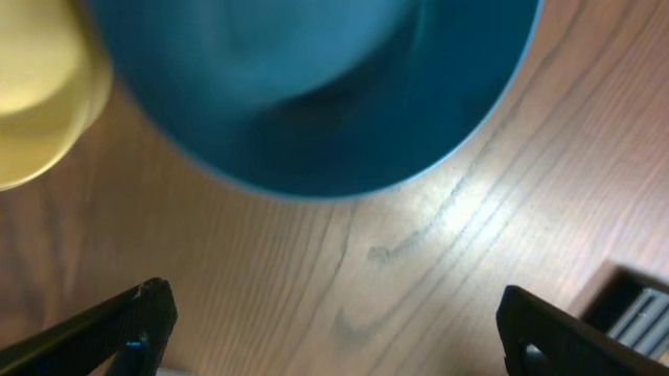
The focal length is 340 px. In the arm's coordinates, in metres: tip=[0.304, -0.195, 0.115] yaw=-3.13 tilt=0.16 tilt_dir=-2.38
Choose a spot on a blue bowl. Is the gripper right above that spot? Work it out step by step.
Blue bowl: at (332, 144)
Spot straight below the gripper: (308, 178)
Offset right in the image ≈ 0.013 m
Offset up in the image ≈ 0.026 m
Image right, in the arm's axes = (cos(yaw), sin(yaw)) = (cos(-3.13), sin(-3.13)) = (-1.000, -0.012)
Image up, in the arm's axes = (-sin(yaw), cos(yaw)) = (0.012, -1.000)
Move = offset right · image right + offset up · image up = 0.013 · (-1.000, -0.012) + 0.026 · (0.012, -1.000) = (-0.013, -0.026) m
New position = tip + move = (0.304, -0.195) + (-0.013, -0.026) = (0.291, -0.221) m
Distance to move = √((-0.013)² + (-0.026)²) = 0.029 m
Lined up (within 0.02 m)? 0.029 ≥ 0.02, so no
